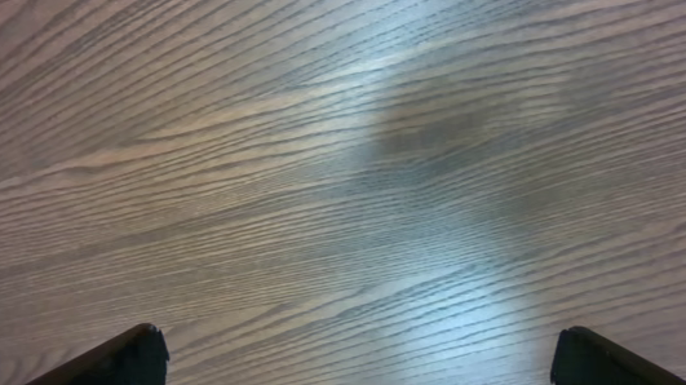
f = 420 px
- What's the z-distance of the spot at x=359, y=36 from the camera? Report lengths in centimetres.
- 28.0 centimetres
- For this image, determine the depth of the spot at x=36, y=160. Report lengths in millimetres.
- 354 millimetres
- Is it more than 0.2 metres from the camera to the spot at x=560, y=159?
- Yes
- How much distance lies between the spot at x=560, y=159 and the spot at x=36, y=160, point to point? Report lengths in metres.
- 0.407 metres
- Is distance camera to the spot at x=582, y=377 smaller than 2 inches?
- No
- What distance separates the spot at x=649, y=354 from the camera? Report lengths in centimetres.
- 30.7 centimetres
